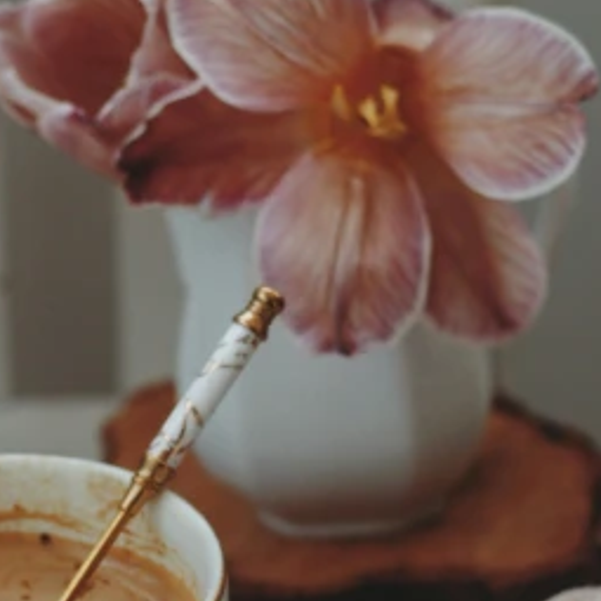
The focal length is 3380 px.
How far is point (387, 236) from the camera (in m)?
0.762
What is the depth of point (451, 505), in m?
0.851
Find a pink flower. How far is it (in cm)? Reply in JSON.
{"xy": [366, 140], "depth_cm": 77.1}
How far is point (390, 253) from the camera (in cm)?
76.1
